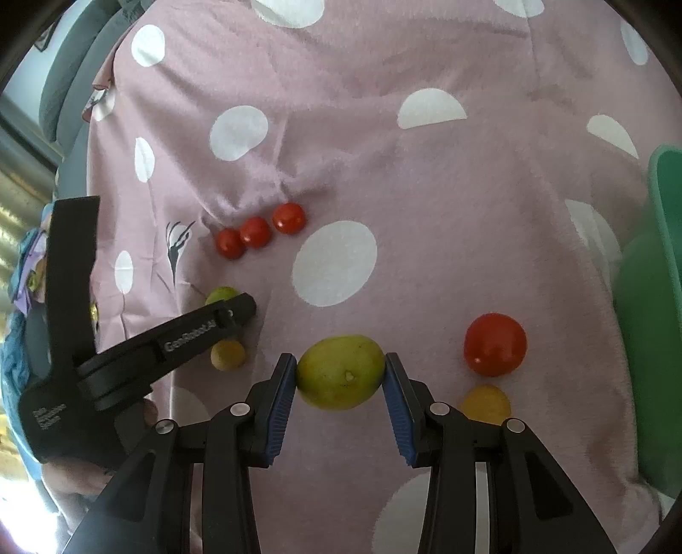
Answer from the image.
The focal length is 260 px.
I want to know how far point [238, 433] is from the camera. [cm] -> It's 6.7 cm away.
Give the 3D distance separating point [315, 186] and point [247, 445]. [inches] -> My estimate is 7.5 in.
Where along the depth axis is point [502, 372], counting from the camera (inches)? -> It's 3.9 in away.
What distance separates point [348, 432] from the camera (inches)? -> It's about 5.3 in away.
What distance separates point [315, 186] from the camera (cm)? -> That's 20.3 cm.
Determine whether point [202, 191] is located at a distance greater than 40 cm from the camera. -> Nope
